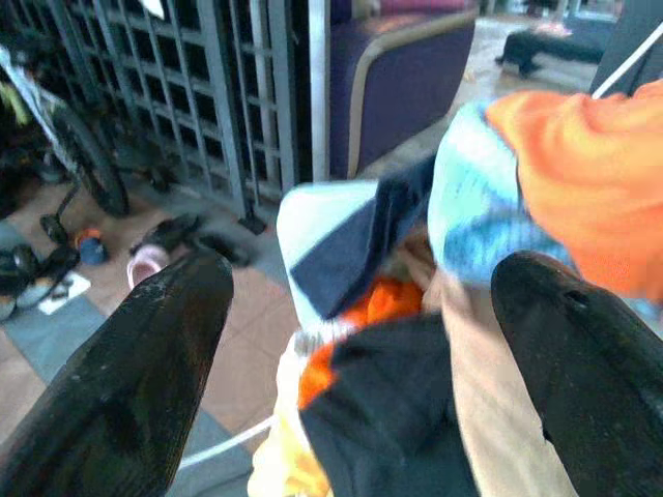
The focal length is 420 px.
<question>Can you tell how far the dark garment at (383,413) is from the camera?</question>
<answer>It's about 0.193m away.</answer>
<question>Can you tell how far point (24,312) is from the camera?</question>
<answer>It's about 0.984m away.</answer>
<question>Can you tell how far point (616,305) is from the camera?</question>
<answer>It's about 0.071m away.</answer>
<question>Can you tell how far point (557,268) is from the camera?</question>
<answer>It's about 0.086m away.</answer>
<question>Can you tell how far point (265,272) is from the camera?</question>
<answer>It's about 1.094m away.</answer>
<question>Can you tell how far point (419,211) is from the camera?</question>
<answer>It's about 0.249m away.</answer>
